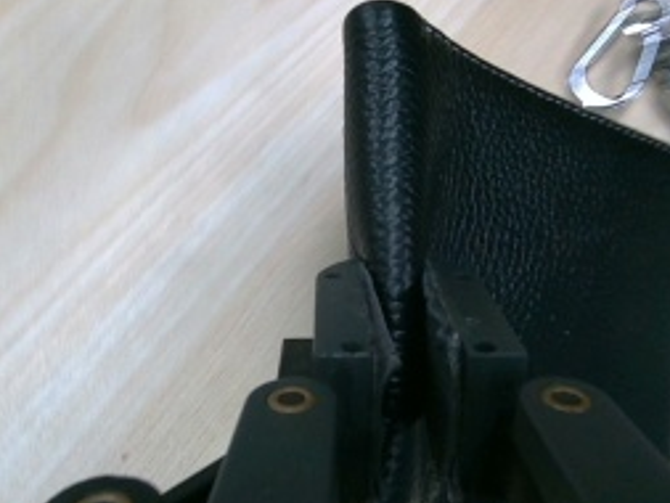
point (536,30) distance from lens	19.4 centimetres
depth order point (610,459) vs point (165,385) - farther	point (165,385)
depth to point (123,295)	15.3 centimetres
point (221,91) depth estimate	17.1 centimetres
